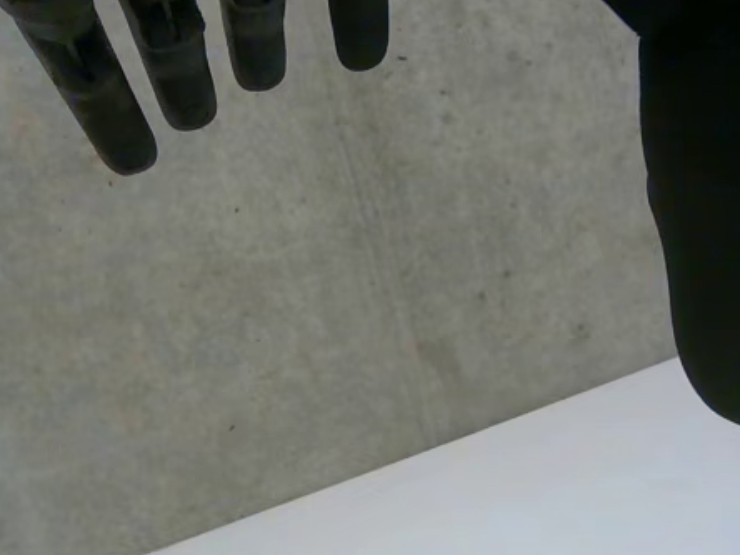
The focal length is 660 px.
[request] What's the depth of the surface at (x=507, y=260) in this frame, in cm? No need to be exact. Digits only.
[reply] 75
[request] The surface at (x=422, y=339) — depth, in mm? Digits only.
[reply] 734
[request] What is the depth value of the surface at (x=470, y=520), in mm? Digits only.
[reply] 579
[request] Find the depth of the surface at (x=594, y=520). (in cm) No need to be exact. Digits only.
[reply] 51
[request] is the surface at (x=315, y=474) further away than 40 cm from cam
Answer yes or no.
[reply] Yes.
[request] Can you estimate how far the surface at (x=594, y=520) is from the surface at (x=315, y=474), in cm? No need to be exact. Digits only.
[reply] 31
